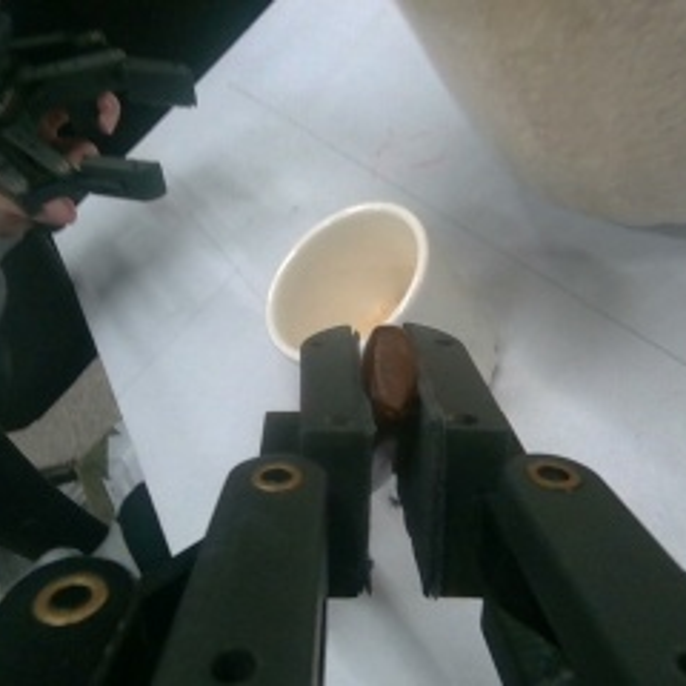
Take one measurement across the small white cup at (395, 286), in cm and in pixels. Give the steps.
Real span ~ 6.8 cm
Edge pixels: (275, 274), (466, 294)
Span in pixels = sqrt((466 - 275)**2 + (294 - 274)**2) = 192 px
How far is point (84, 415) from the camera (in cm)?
144.5
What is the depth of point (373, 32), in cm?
41.1
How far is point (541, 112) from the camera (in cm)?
18.0
